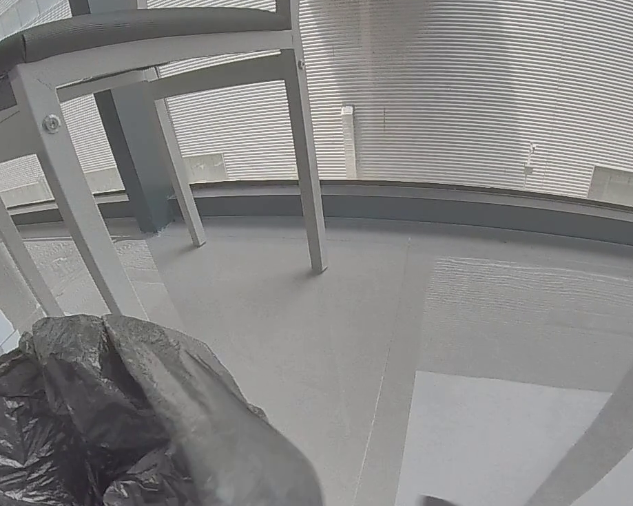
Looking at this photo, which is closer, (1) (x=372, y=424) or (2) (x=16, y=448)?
(2) (x=16, y=448)

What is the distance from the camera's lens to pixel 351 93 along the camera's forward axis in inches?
31.34

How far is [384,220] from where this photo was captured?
0.813 meters

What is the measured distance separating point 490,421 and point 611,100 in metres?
0.722

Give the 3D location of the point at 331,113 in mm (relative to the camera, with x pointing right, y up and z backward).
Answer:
(34, 330, -830)

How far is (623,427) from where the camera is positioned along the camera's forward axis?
0.314 meters

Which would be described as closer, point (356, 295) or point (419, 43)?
point (356, 295)

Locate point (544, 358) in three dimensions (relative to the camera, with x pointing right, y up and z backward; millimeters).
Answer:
(323, -137, -431)

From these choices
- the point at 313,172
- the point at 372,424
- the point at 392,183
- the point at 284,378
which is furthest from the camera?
the point at 392,183

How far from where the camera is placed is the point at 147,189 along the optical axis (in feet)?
2.882

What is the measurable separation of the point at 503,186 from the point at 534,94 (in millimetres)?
216

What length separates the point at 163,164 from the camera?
0.911m

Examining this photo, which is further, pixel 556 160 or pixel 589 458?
pixel 556 160

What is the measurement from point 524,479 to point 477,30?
2.593ft

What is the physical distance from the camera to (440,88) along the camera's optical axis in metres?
0.729

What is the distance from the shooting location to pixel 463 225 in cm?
76.1

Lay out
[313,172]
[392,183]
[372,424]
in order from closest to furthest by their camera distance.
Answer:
[372,424], [313,172], [392,183]

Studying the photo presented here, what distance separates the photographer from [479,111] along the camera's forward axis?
723 millimetres

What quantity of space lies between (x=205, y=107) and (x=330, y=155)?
352mm

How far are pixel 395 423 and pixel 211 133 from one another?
0.836 metres

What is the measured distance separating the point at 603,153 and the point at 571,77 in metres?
0.181

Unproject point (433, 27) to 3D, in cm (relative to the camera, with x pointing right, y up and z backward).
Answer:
(23.6, 47.5, -67.5)

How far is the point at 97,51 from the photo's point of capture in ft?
0.820
